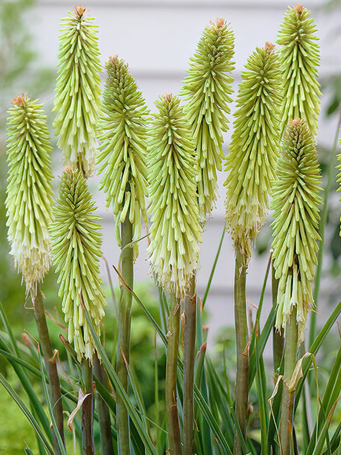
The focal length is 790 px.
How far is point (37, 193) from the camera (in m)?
0.683
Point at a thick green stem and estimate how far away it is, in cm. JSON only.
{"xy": [190, 366], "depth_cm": 64.2}
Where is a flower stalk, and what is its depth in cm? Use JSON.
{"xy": [210, 156], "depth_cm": 66.3}
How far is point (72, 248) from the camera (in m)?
0.651
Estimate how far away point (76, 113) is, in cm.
70.0
